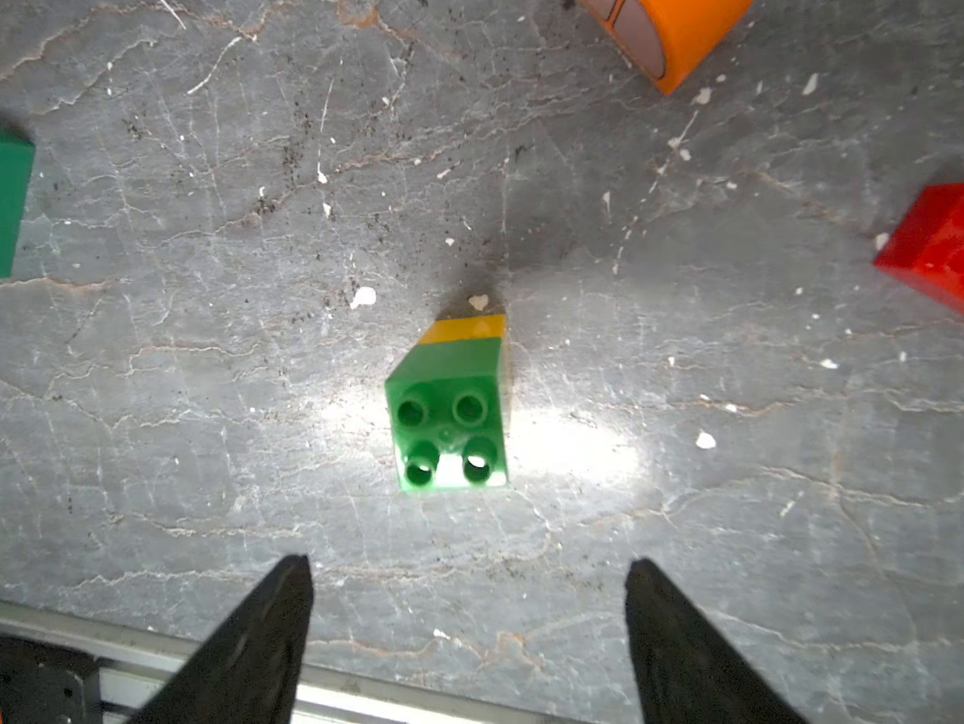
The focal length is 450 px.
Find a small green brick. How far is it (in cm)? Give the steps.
Location: (445, 388)
Opposite edges: (391, 419), (508, 411)
Size in the image = √((508 − 391)² + (419 − 411)²) = 117 px
True size ≈ 3.1 cm
Distance from the camera = focal length × true size ÷ size in the image = 450 × 3.1 ÷ 117 = 11.9 cm
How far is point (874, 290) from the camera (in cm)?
17.8
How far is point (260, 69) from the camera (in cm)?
18.8
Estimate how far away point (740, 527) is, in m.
0.202
